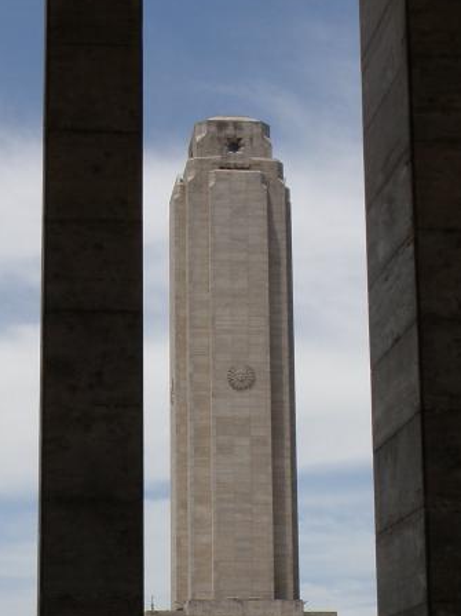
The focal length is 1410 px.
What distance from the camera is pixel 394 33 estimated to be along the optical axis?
48.0 feet

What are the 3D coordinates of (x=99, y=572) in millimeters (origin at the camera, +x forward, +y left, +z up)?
(12490, 1172, -2375)

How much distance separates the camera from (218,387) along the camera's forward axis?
184 ft

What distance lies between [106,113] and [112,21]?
0.96 metres

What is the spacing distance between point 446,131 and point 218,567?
42.1 meters

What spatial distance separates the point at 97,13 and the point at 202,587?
4290 centimetres

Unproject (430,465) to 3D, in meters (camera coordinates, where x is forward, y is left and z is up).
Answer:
(13.02, -1.83, -1.44)

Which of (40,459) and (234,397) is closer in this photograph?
(40,459)

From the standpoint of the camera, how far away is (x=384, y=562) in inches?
549

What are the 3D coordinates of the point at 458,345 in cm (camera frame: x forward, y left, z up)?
(1340, -213, -36)

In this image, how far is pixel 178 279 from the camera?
57978mm

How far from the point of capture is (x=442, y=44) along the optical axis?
46.9ft

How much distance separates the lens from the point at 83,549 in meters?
12.5

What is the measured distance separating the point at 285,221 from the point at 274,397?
7742 mm

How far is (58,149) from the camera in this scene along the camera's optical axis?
13.6m

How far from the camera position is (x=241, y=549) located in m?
54.3

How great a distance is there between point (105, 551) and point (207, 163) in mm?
47820

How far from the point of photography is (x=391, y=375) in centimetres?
1406

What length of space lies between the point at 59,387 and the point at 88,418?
1.27 ft

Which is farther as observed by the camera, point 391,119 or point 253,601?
point 253,601

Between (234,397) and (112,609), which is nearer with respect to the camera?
(112,609)
